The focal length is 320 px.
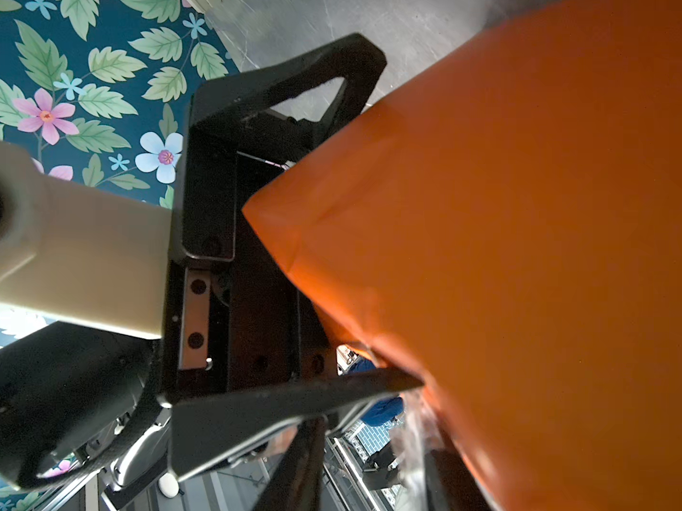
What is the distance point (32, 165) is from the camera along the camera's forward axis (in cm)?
9.8

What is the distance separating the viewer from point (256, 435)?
0.305 feet

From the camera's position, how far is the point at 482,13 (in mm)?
137

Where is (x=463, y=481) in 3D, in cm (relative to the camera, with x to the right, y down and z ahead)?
(2.5, 4.3, 6.6)

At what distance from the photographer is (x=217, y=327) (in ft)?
0.446

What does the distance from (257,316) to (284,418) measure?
0.056 meters

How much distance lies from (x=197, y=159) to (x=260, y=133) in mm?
27

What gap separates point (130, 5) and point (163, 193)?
28.7 cm

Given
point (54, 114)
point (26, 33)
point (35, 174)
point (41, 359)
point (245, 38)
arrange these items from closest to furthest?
point (35, 174)
point (41, 359)
point (245, 38)
point (26, 33)
point (54, 114)

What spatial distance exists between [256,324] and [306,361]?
0.083ft

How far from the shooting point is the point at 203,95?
12.9 centimetres

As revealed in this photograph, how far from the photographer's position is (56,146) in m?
0.540

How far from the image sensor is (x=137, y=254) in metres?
0.123

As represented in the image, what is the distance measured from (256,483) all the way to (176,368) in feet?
0.223

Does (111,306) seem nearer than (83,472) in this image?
Yes

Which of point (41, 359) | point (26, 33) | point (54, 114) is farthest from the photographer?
point (54, 114)

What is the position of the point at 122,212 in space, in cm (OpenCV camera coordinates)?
(-7.8, -1.5, 12.0)

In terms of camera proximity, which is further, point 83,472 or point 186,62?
point 186,62

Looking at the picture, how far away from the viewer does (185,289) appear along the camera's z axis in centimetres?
12.8

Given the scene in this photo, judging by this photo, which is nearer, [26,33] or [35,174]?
[35,174]

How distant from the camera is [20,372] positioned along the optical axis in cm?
15.4

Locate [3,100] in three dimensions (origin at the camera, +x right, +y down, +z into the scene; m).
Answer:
(-0.479, -0.207, 0.486)

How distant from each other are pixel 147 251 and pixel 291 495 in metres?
0.099
